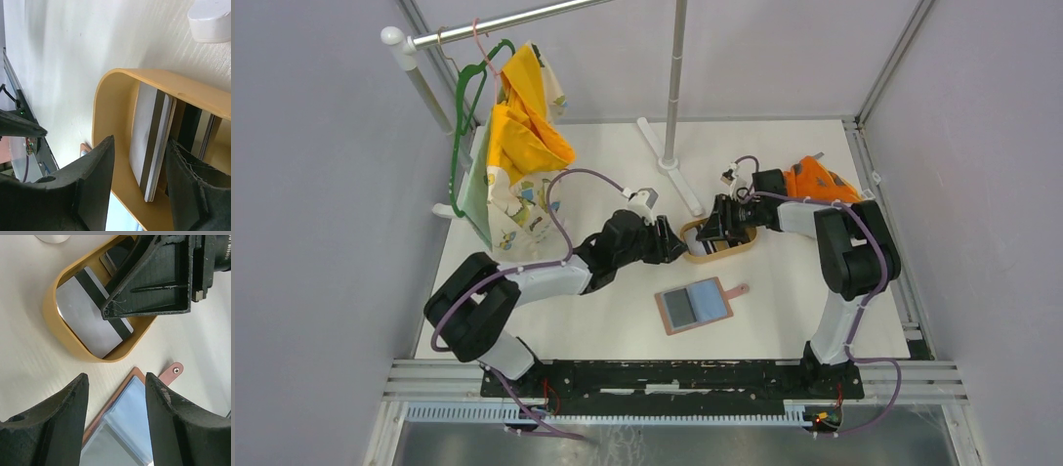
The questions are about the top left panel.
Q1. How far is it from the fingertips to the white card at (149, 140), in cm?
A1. 0.8 cm

